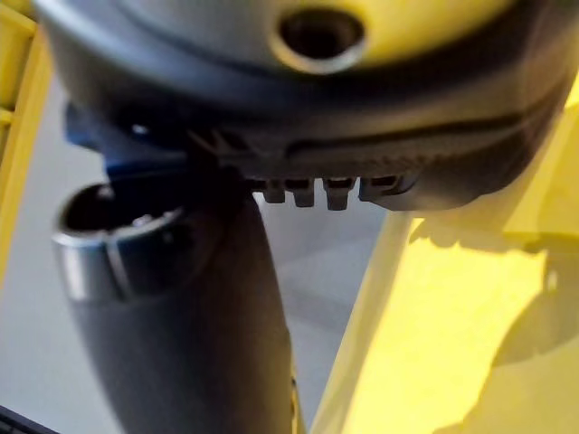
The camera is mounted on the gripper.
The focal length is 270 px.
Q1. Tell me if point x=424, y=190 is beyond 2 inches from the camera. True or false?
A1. true

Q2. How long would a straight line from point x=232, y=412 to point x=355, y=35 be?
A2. The vector from point x=232, y=412 to point x=355, y=35 has a length of 3.1 inches.

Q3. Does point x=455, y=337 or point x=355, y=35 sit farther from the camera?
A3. Between point x=355, y=35 and point x=455, y=337, the one that lies farther from the camera is point x=455, y=337.

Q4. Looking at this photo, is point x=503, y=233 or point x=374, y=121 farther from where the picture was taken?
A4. Of the pair point x=503, y=233 and point x=374, y=121, the one farther out is point x=503, y=233.

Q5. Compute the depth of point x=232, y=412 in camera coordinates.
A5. From the lens, point x=232, y=412 is about 2.4 inches away.

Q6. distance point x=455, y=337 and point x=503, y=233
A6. The real-world distance between point x=455, y=337 and point x=503, y=233 is approximately 1.7 inches.

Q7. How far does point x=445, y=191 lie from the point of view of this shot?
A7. The camera sees point x=445, y=191 at a depth of 4.2 inches.

